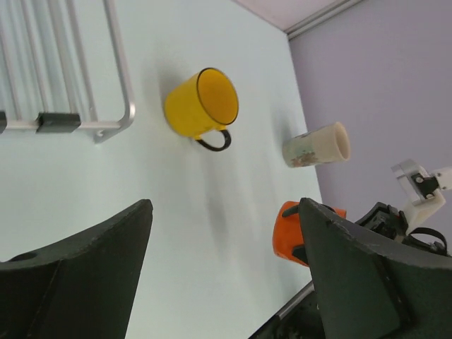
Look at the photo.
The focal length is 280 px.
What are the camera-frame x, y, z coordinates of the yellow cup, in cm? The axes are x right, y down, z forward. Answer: (-3.7, -9.0, 38.0)
